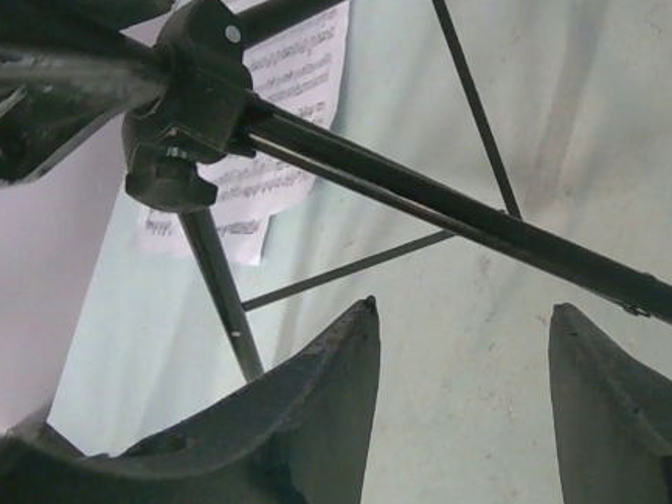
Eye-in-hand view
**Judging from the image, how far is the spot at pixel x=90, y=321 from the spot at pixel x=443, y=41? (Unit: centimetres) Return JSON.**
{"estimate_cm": 48.7}

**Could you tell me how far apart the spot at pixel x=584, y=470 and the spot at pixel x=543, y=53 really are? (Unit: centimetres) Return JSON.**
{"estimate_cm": 36.0}

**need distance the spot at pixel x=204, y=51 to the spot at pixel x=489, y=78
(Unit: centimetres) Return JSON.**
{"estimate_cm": 26.4}

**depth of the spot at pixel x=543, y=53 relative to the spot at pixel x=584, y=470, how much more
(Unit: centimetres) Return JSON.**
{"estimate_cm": 30.9}

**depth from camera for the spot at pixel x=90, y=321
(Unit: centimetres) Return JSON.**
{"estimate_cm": 75.8}

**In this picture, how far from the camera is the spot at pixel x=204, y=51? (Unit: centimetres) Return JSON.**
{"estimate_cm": 22.0}

